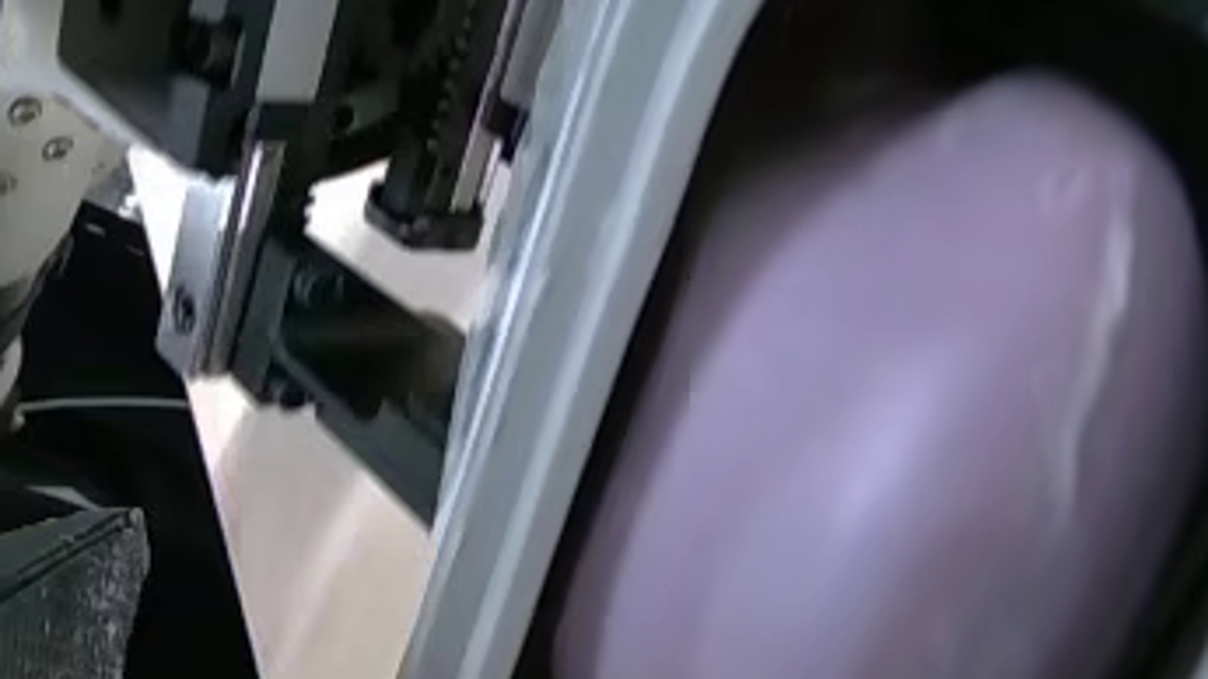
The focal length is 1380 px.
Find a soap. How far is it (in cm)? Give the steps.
Position in the image: (891, 519)
Edges: (635, 413), (1136, 610)
Span in pixels = sqrt((1136 - 635)**2 + (610 - 413)**2) = 538 px
Actual span ~ 2.2 cm
Depth = focal length * actual span / span in pixels = 1380 * 2.2 / 538 = 5.6 cm
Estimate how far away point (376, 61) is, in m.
0.144
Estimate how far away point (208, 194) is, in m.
0.146
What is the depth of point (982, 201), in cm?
5.5
